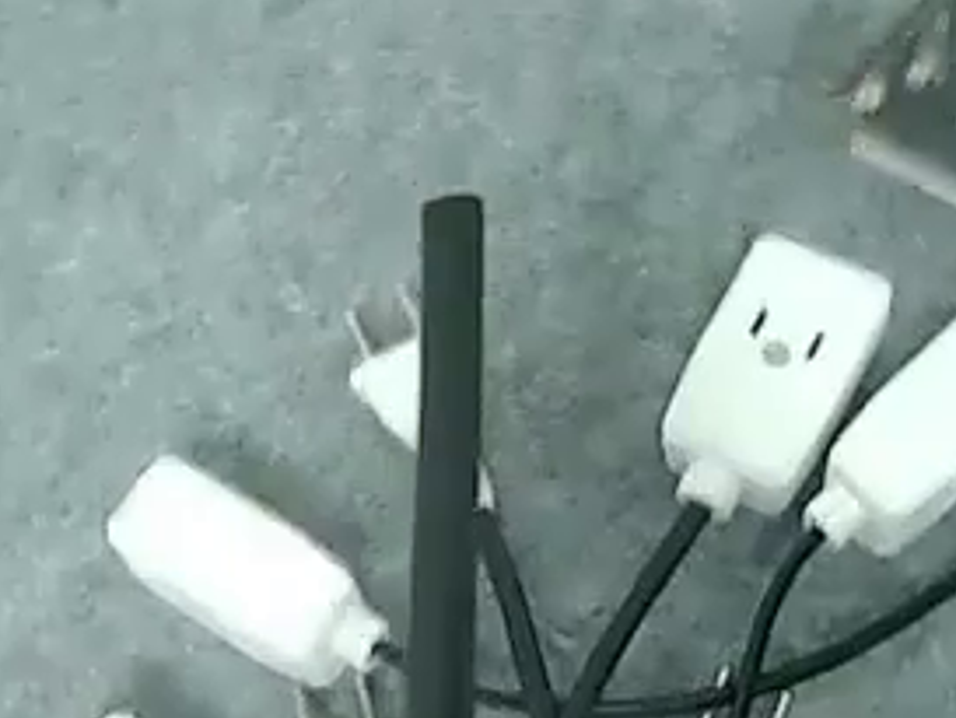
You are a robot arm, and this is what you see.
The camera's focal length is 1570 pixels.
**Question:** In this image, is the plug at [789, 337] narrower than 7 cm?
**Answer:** yes

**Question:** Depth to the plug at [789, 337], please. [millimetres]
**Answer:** approx. 314 mm

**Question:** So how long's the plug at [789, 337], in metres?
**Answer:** approx. 0.056 m

